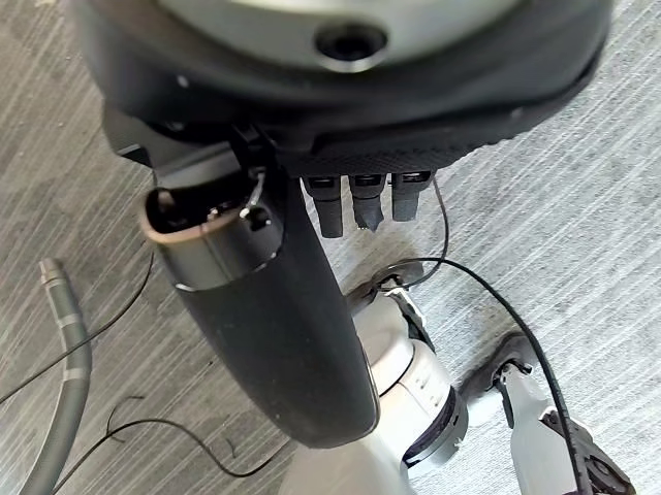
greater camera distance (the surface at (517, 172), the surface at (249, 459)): surface at (249, 459)
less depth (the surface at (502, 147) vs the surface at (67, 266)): surface at (502, 147)
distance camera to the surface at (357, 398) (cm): 10.1
